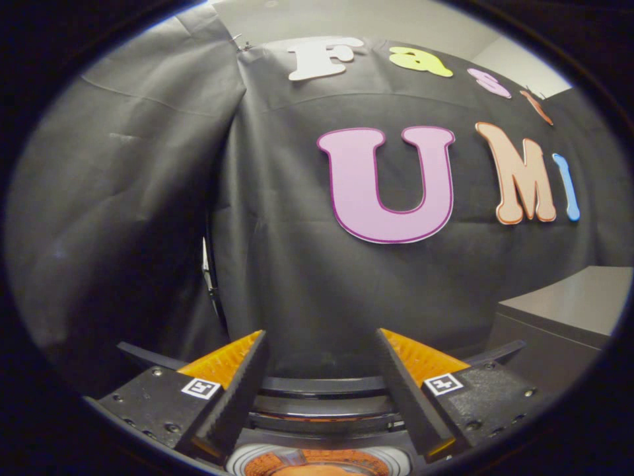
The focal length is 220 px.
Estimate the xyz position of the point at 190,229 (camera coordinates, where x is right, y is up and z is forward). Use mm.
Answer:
(-218, 18, 328)

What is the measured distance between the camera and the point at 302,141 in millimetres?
464

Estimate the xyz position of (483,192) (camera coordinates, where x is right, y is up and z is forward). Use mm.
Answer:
(369, 124, 371)

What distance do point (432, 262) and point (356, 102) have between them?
0.473m

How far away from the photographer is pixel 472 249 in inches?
15.38

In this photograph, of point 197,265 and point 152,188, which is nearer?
point 152,188

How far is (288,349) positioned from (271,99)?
2.416ft

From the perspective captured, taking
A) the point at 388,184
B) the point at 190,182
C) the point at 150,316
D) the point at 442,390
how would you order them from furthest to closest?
1. the point at 388,184
2. the point at 190,182
3. the point at 150,316
4. the point at 442,390

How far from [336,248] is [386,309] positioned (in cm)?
18.7

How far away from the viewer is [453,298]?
0.401 meters

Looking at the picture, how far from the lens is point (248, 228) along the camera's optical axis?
0.399 m

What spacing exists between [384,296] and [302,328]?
198mm

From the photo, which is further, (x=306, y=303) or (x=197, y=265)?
(x=306, y=303)

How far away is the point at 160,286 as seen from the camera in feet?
0.840

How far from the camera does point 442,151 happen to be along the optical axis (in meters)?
0.380

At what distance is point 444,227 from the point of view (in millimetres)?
403

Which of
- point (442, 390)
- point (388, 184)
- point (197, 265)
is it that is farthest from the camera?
point (388, 184)

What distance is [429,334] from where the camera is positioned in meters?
0.406

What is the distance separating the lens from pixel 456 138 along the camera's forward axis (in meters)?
0.376

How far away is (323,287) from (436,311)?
0.874ft

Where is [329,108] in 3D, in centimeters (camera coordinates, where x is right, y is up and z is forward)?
(2.5, 36.6, 44.3)

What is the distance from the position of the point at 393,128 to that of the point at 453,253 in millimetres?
346

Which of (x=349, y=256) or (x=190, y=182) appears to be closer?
(x=190, y=182)
